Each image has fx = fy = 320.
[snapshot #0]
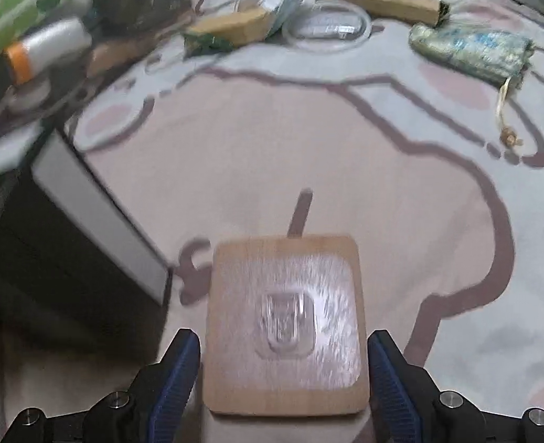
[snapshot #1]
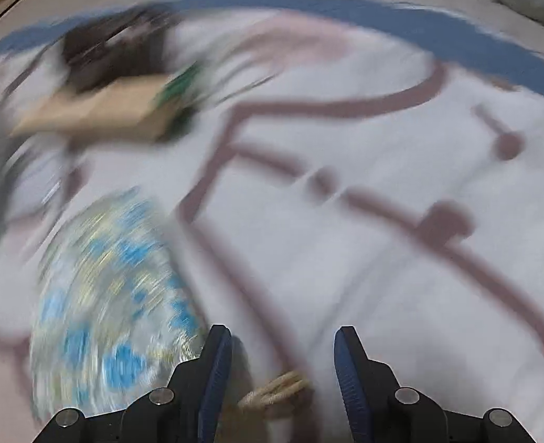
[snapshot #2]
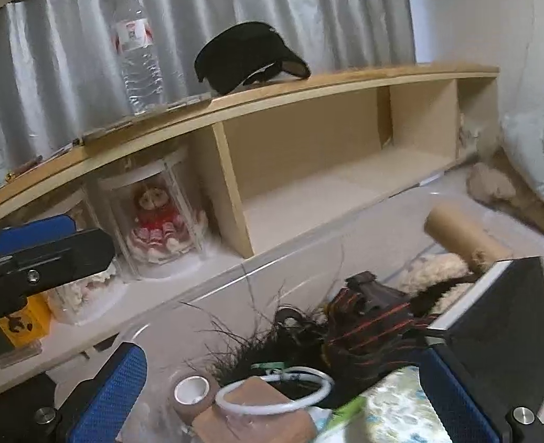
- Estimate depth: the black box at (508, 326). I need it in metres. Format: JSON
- {"result_m": 0.167}
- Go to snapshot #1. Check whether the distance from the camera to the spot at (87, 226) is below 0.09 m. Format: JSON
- {"result": false}
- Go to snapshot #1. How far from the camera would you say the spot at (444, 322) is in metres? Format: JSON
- {"result_m": 0.113}
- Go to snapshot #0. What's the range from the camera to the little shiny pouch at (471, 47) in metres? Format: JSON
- {"result_m": 0.195}
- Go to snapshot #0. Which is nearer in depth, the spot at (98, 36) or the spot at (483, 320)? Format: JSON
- {"result": "spot at (483, 320)"}
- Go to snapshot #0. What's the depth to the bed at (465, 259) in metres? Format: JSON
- {"result_m": 0.133}
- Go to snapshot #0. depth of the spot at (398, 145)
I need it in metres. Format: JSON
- {"result_m": 0.175}
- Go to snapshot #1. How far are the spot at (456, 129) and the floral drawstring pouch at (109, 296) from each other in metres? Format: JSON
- {"result_m": 0.176}
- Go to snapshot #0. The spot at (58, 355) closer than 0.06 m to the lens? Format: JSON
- {"result": false}
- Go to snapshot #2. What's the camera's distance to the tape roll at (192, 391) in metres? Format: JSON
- {"result_m": 0.221}
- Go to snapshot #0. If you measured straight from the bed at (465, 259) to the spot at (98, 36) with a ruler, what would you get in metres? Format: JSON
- {"result_m": 0.362}
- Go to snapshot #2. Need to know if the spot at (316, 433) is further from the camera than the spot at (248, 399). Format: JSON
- {"result": false}
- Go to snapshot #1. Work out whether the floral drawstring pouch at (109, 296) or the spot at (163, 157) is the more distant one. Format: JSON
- {"result": "spot at (163, 157)"}
